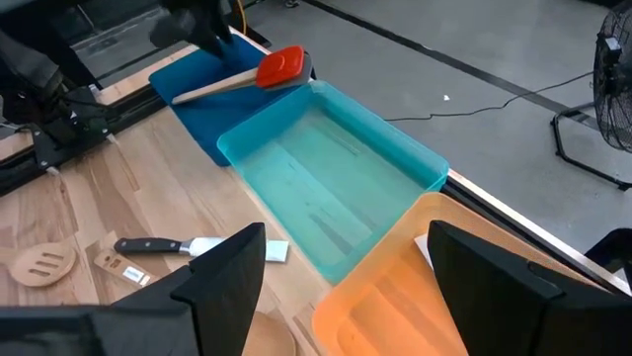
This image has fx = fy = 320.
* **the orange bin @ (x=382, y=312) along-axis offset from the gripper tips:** 167 mm
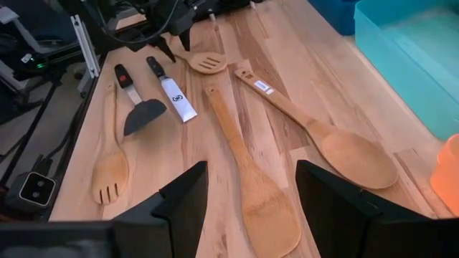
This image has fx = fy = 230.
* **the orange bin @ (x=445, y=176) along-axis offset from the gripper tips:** 96 mm
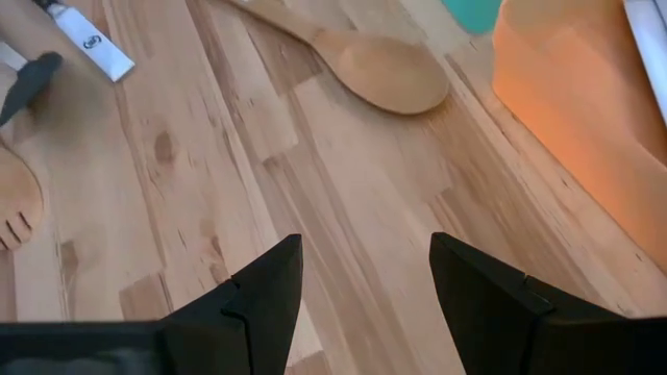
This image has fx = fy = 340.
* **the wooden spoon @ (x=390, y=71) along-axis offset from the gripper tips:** 183 mm
